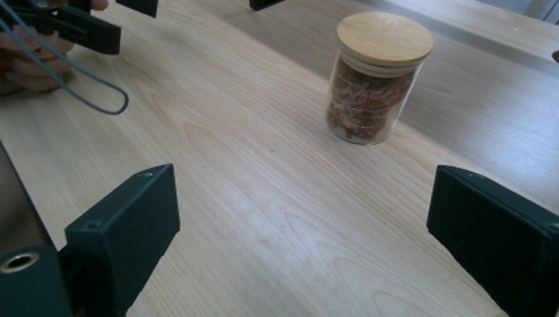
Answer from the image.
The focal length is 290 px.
How much distance separates the camera from the point at (208, 190) in inches? Answer in a sentence.
Answer: The depth is 8.7 in.
Is it more than 20 in from the camera to the point at (219, 299)? Yes or no?
Answer: no
need distance the point at (208, 190) to the point at (219, 299)
In inches, please. Tell me briefly.
Answer: Somewhere around 3.1 in.
which one closer to camera, the point at (315, 58) or the point at (431, 123)? Tell me briefly.
Answer: Looks like the point at (431, 123).
How much distance separates the camera from the point at (245, 248) in inches? Answer in a sentence.
Answer: The depth is 7.7 in.
The point at (464, 206) and the point at (259, 295): which is further from the camera? Answer in a sentence.
Answer: The point at (259, 295) lies farther out.
how far the point at (464, 206) from the point at (431, 123)
In inches, please. Tell me briefly.
Answer: Roughly 8.2 in in a straight line.
